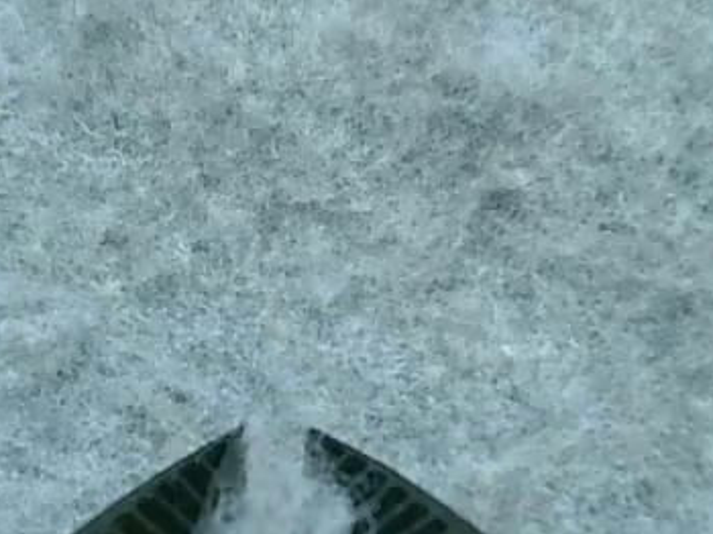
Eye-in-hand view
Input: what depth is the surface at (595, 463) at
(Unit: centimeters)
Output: roughly 13.3 cm
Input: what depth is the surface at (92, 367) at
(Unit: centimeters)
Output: roughly 13.4 cm
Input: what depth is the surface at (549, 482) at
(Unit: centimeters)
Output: roughly 13.2 cm
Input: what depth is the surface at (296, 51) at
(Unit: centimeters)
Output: roughly 14.2 cm
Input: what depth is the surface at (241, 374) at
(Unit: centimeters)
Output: roughly 13.5 cm
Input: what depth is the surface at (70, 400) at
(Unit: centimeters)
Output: roughly 13.4 cm
